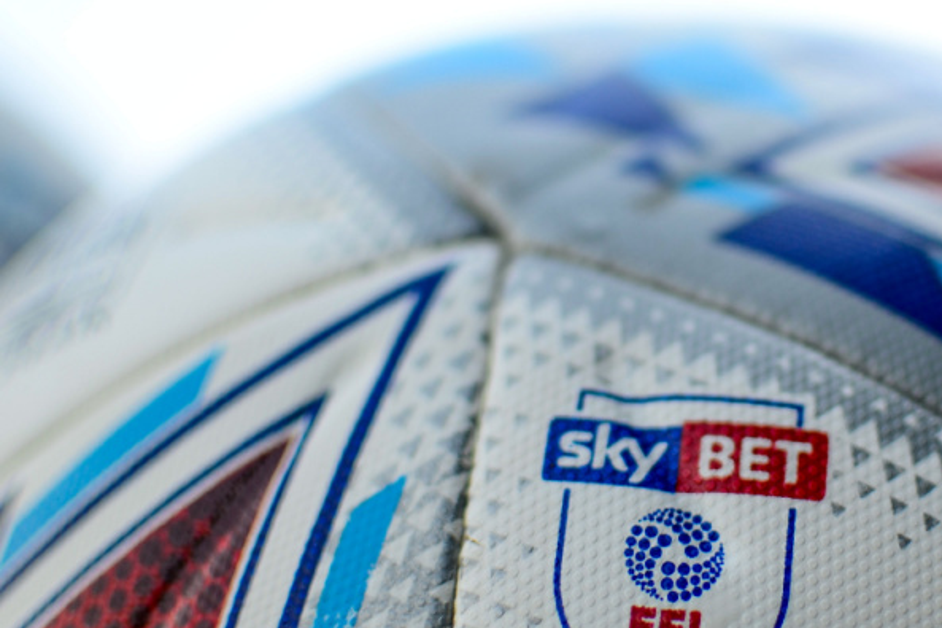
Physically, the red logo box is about 1.6 cm in length.
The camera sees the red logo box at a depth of 18.8 cm.
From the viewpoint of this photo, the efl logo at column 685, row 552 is 18.2 cm away.
